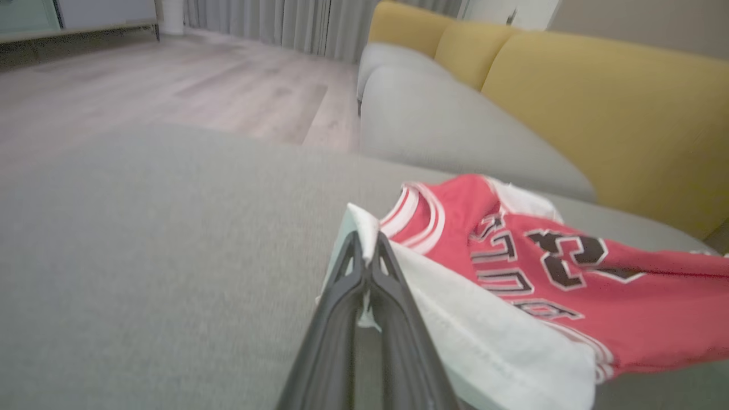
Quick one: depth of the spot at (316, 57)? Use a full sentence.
In camera coordinates, the spot at (316, 57) has a depth of 306.9 cm.
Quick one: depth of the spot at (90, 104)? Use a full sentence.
In camera coordinates, the spot at (90, 104) has a depth of 115.1 cm.
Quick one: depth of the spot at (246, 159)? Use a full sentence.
In camera coordinates, the spot at (246, 159) has a depth of 34.3 cm.
